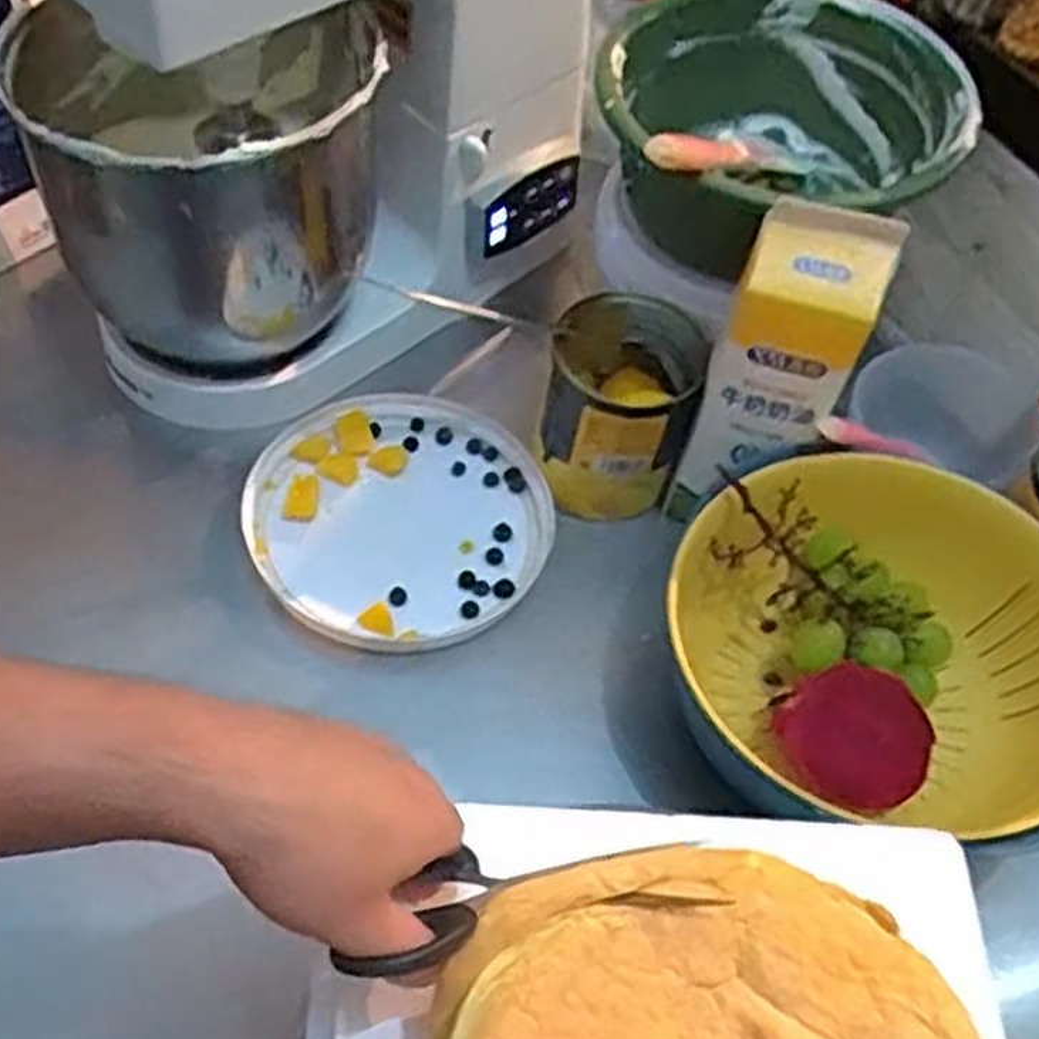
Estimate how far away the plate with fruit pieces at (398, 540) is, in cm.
74.7
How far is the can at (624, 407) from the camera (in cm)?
73.0
